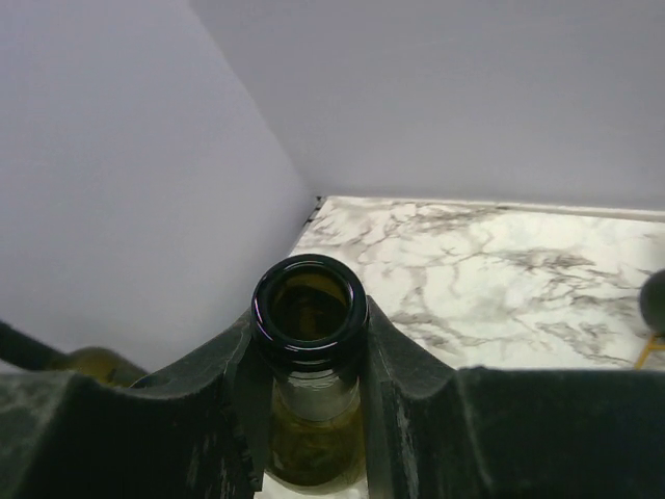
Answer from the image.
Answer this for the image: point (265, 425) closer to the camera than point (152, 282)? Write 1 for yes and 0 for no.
1
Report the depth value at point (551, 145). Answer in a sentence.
The camera sees point (551, 145) at a depth of 47.4 cm.
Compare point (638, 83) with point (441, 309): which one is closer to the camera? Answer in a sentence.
For point (638, 83) versus point (441, 309), closer to the camera is point (638, 83).
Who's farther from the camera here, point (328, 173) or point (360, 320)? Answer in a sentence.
Between point (328, 173) and point (360, 320), the one lying at greater depth is point (328, 173).
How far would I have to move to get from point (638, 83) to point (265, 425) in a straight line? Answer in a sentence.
The Euclidean distance from point (638, 83) to point (265, 425) measures 45.8 cm.
